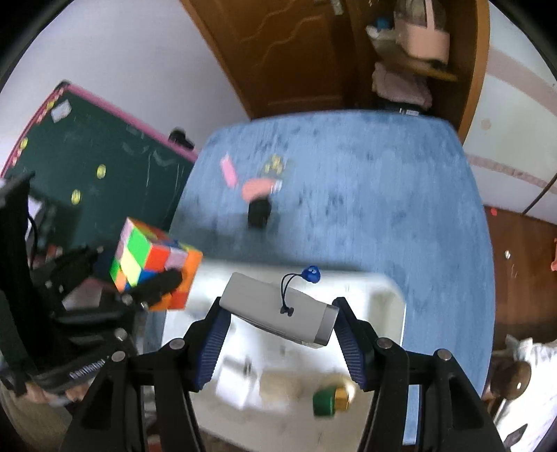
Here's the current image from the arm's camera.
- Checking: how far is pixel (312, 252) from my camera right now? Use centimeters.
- 33.1 centimeters
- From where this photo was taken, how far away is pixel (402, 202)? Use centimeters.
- 31.2 centimeters
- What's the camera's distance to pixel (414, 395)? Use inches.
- 8.1 inches
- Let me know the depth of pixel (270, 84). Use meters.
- 1.108 meters
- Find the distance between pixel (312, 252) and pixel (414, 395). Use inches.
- 10.8 inches
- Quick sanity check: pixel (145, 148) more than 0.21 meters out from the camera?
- yes
